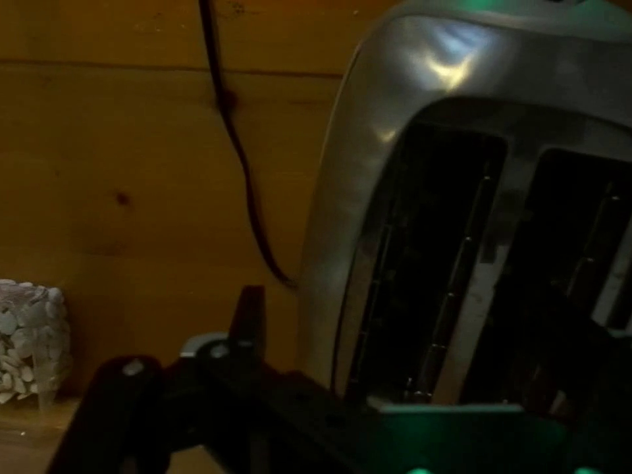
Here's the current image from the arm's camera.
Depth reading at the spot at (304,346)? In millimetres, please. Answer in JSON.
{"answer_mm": 229}
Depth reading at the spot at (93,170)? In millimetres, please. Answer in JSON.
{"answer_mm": 391}
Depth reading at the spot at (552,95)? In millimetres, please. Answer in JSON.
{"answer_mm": 169}
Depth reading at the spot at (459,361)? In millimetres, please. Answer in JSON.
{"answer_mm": 218}
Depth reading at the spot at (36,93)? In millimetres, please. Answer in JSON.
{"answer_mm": 377}
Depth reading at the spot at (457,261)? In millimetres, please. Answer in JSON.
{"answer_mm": 206}
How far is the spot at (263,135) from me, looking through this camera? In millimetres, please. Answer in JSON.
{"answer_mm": 365}
